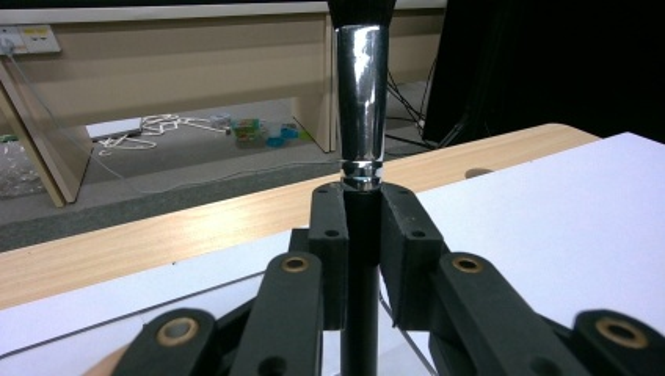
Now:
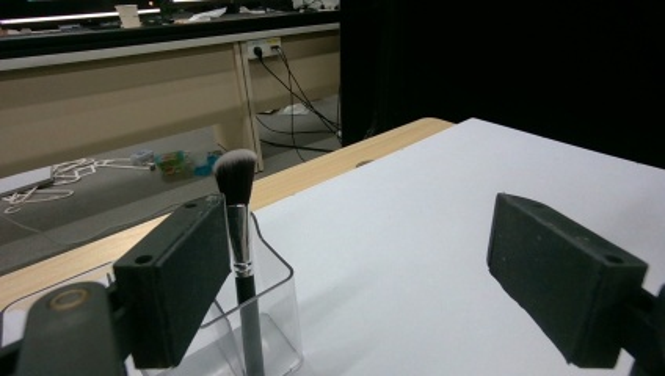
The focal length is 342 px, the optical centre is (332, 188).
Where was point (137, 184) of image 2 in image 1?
[212, 145]
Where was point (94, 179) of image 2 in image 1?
[175, 135]
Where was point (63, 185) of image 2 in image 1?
[148, 137]
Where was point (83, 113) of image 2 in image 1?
[174, 70]
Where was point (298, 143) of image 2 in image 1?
hidden
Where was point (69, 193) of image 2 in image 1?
[153, 145]
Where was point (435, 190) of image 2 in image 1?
[585, 228]
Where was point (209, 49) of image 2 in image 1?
[301, 17]
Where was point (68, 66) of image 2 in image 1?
[166, 22]
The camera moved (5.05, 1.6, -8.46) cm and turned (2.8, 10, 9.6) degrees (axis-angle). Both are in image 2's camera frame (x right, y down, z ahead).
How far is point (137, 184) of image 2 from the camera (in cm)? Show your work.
Match in image 1: (212, 145)
Lens distortion: small
With the camera's turn undone = (212, 145) rotated by (-2.8, -10, -9.6) degrees = (136, 186)
Shift in y = 186 − 184 = 2 px, too small to triangulate
Depth ≈ 182.8 cm
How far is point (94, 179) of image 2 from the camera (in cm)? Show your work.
Match in image 1: (175, 135)
Lens distortion: small
With the camera's turn undone = (175, 135) rotated by (-2.8, -10, -9.6) degrees = (91, 182)
Shift in x = 91 − 94 = -3 px, too small to triangulate
Depth ≈ 188.7 cm
